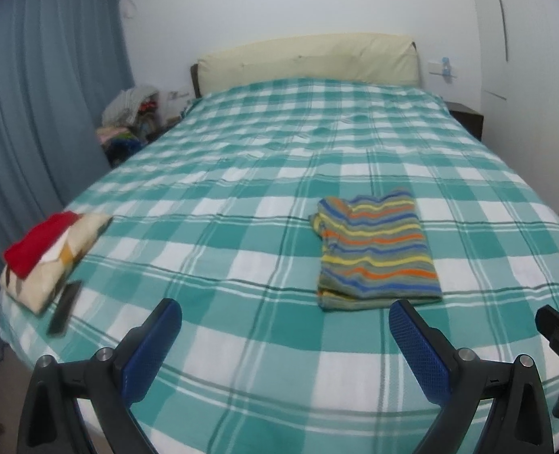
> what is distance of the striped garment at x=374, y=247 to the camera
38.5 cm.
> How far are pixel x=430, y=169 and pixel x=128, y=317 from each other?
74.3 cm.
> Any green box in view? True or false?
False.
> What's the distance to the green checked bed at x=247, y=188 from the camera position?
61.2 cm.
